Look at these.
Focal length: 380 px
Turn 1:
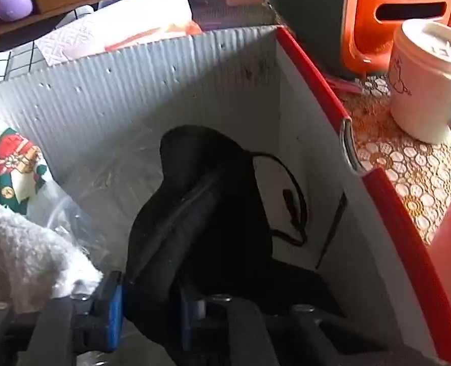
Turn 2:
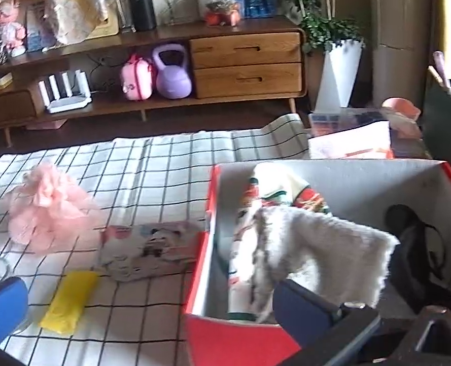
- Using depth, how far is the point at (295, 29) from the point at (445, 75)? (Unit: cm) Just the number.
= 123
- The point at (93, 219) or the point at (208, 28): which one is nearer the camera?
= point at (93, 219)
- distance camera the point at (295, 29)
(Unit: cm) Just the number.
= 158
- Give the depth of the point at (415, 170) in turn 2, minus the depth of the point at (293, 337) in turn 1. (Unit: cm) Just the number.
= 32
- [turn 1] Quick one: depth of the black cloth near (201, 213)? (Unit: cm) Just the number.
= 15
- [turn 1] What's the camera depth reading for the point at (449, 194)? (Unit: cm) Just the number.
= 26
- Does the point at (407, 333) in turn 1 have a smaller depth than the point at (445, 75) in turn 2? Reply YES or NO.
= YES
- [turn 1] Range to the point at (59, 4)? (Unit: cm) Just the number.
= 130
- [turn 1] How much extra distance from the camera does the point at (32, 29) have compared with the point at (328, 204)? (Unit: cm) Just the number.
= 125
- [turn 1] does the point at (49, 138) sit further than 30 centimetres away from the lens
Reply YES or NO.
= NO
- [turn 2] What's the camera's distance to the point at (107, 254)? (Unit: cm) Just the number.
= 42
